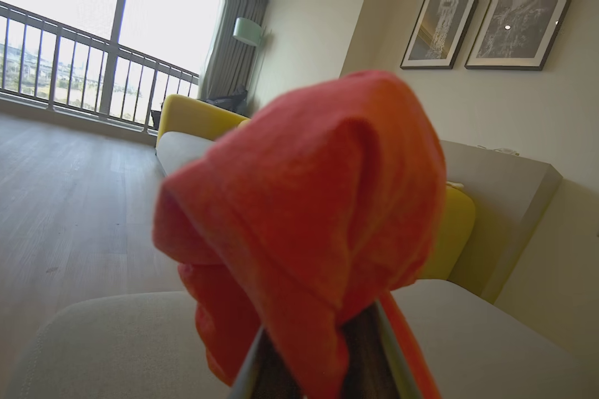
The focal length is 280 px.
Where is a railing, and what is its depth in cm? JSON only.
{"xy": [25, 70], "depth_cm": 233.3}
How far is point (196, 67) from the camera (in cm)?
310.2
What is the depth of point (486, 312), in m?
0.682
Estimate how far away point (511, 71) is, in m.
1.324
